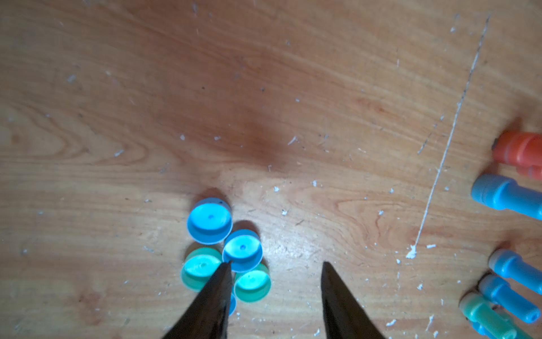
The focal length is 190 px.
- Jaw opening for the blue cap @ 209,225? Give it in cm. Format: JSON
- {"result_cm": 2.6}
- What's the distance to the blue cap @ 209,225 from the camera position? Give it in cm. Format: JSON
- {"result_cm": 11.8}
